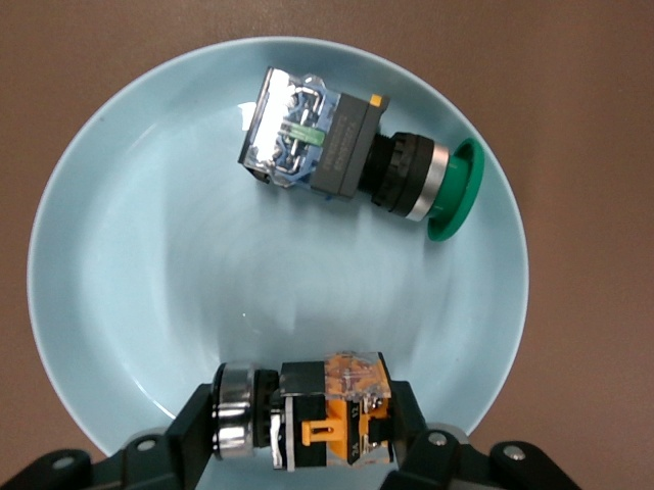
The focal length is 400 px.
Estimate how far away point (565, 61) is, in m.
0.160
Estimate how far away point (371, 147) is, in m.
0.133
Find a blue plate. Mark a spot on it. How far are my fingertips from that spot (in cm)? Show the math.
Where the fingertips would meet: pixel (305, 398), depth ≈ 16.4 cm
Blue plate: pixel (176, 265), depth ≈ 16.0 cm
Forward = object depth − fingertip depth = 16.0 − 16.4 = -0.4 cm
Right of the fingertips ≈ -5.2 cm
Down from the fingertips ≈ -5.6 cm
Straight-line distance = √(forward² + right² + down²) = √((-0.4)² + (-5.2)² + (-5.6)²) = 7.7 cm
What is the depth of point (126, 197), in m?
0.153
